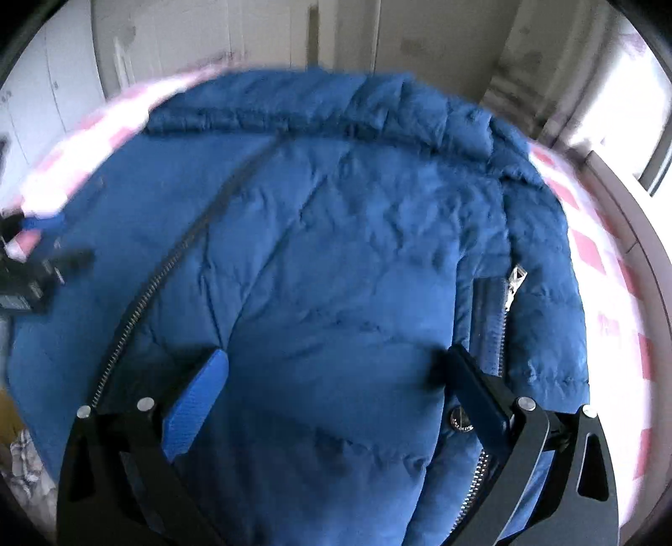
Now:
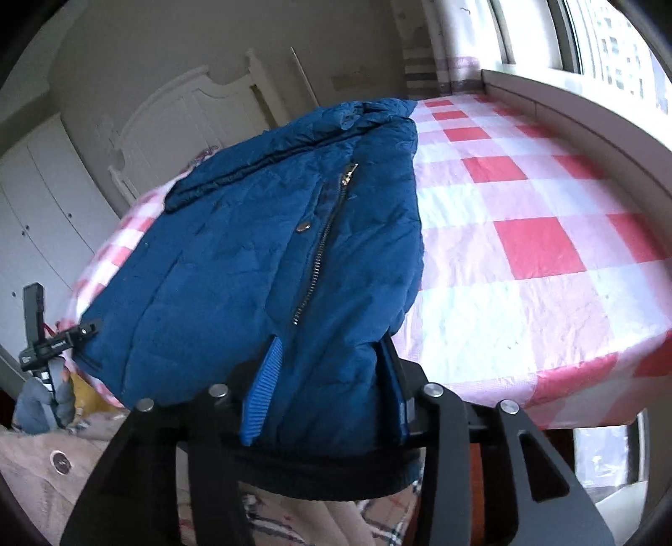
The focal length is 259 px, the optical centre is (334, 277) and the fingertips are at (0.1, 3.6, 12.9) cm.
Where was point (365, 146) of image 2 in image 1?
[524, 229]
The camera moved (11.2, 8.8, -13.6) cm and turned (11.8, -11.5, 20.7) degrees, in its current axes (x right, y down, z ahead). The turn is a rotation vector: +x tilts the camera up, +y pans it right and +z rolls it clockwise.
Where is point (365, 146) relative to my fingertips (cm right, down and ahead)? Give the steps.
Match in image 1: (524, 229)
Lens distortion: too large to triangulate
Depth: about 26.5 cm
Right of the camera: about 3.4 cm
Down from the camera: about -14.8 cm
From the fingertips = (right, down, depth) - fingertips = (3.4, -14.8, 26.5) - (0.1, 3.6, 12.9) = (3.3, -18.4, 13.6) cm
Between the fingers? no
